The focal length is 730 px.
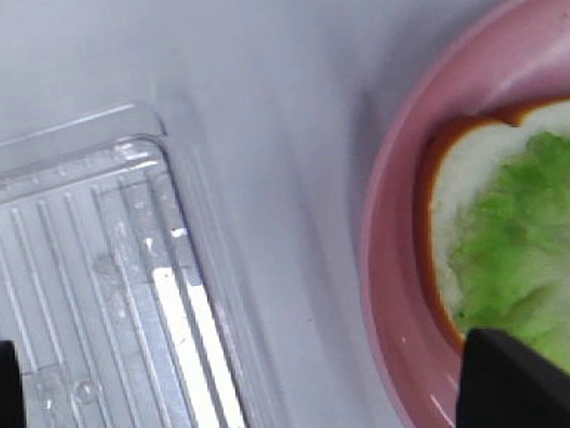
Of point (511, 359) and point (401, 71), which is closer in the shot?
point (511, 359)

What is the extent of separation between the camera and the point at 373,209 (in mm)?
258

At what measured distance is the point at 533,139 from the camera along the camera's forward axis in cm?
25.7

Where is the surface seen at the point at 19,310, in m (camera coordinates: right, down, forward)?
(-0.104, 0.038, 0.282)

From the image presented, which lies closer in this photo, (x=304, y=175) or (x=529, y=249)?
(x=529, y=249)

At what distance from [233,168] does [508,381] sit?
0.188m

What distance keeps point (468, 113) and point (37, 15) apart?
166 mm

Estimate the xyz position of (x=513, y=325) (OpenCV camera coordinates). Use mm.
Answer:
(78, 38, 259)

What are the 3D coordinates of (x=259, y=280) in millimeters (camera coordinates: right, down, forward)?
(-10, 26, 285)

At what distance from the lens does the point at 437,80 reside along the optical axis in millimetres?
257

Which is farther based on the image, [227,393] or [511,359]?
[227,393]

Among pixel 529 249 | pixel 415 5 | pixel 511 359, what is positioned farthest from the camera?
pixel 415 5

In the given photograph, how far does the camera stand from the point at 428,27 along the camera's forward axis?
0.279 meters

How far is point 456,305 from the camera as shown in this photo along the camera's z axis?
26.3 cm

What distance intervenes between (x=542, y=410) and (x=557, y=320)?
176mm

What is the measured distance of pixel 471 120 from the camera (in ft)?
0.869

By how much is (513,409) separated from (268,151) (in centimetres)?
18.8

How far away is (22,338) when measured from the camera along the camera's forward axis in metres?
0.283

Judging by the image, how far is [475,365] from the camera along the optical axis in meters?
0.115

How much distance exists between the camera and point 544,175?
0.256 metres

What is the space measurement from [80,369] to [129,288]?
0.038 m

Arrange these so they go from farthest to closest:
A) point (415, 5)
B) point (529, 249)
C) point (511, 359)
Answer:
point (415, 5)
point (529, 249)
point (511, 359)
